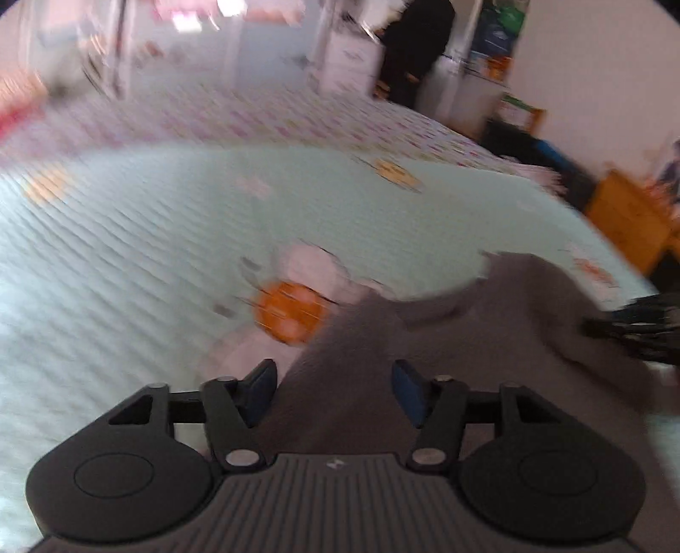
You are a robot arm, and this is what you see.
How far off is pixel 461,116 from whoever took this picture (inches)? 85.3 inches
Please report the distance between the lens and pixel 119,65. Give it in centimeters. 117.1 centimeters
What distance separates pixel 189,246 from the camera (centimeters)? 26.6 centimeters
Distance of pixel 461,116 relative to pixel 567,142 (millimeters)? 963 millimeters
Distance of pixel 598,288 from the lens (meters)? 0.411 meters
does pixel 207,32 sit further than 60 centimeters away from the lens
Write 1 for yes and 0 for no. 1
